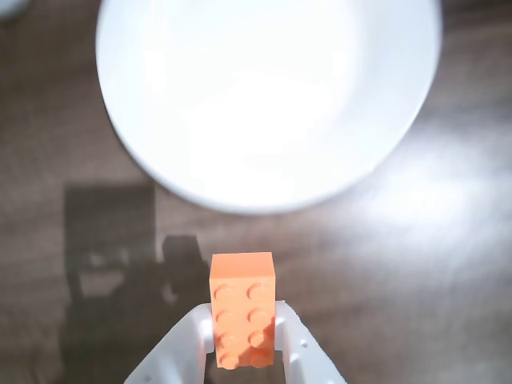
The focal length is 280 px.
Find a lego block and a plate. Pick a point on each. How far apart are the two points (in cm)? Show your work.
Lego block: at (242, 309), depth ≈ 9.7 cm
Plate: at (264, 96), depth ≈ 17.8 cm
Offset across the image ≈ 10.9 cm
Depth offset = 17.8 - 9.7 = 8.1 cm
Total distance = sqrt(offset across the image^2 + depth offset^2) = sqrt(10.9^2 + 8.1^2) = 13.6 cm
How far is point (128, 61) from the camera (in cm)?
18.4
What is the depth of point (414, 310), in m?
0.16
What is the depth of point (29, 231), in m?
0.21
